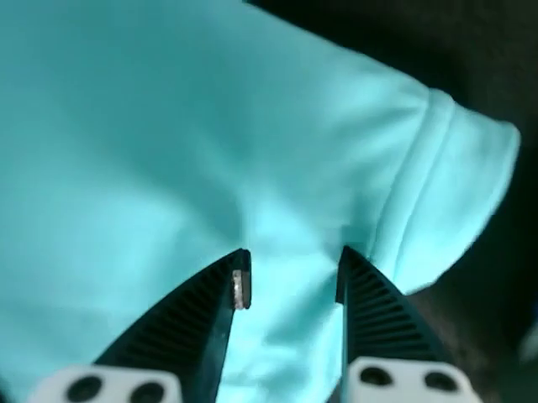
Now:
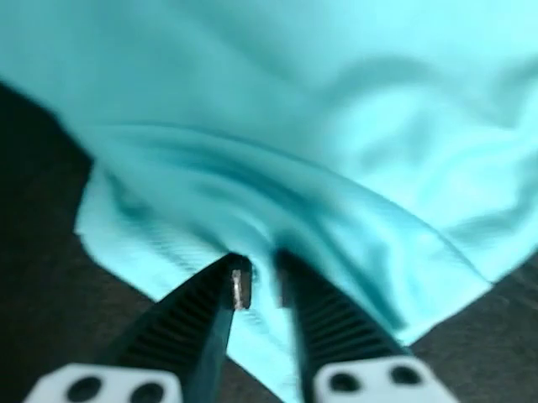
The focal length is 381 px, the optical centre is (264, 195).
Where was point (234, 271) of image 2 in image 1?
on the gripper
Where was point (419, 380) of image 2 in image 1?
on the gripper
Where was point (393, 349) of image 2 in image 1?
on the gripper
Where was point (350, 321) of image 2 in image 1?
on the gripper
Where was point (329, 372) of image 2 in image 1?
on the gripper
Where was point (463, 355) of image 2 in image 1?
hidden
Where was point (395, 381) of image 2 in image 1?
on the gripper
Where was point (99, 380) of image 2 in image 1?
on the gripper
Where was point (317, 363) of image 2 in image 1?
on the gripper
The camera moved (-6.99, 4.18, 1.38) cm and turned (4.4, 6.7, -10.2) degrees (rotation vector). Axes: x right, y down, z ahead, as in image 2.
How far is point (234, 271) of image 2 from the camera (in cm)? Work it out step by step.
Match in image 1: it moves with the camera, so can't triangulate
Depth by eye: about 11.8 cm
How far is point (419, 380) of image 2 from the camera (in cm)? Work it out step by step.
Match in image 1: it moves with the camera, so can't triangulate
Depth by eye: about 7.5 cm
